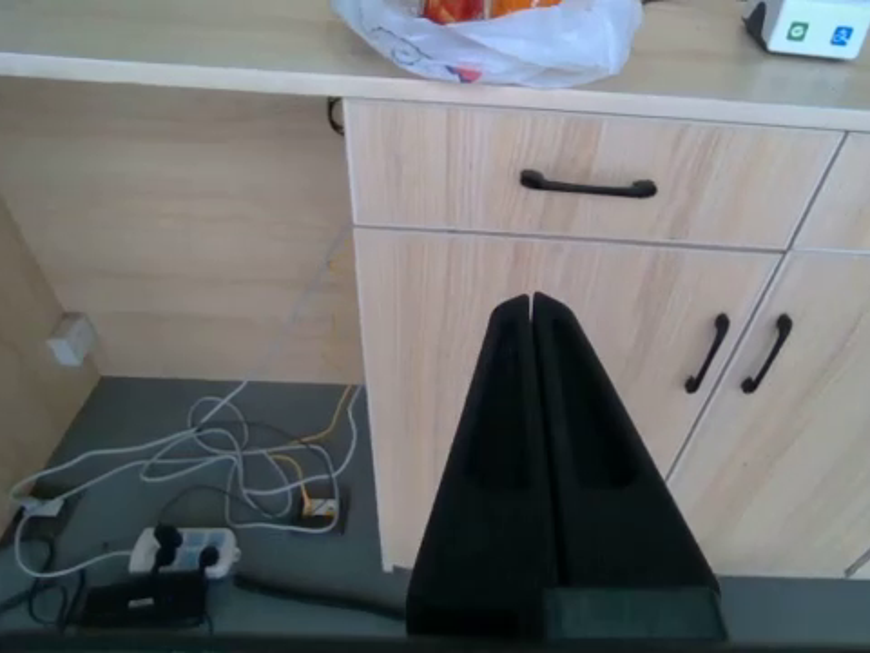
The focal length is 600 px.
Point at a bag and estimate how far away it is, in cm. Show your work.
Location: (551, 46)
Endpoints: (370, 43), (629, 43)
Apparent size = 629 - 370 = 259 px
True size: about 20.3 cm
Distance = focal length * true size / apparent size = 600 * 20.3 / 259 = 47.0 cm
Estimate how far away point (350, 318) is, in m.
1.284
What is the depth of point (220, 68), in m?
0.481
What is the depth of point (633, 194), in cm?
55.7
